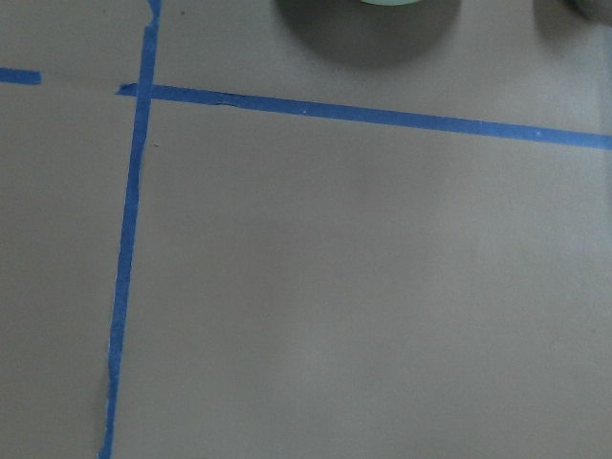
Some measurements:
* **the spot at pixel (240, 365) camera distance:** 31.5 centimeters
* **sensor-to-spot at pixel (455, 308) distance:** 32.0 centimeters
* **estimated depth of the spot at pixel (47, 391):** 30.9 centimeters
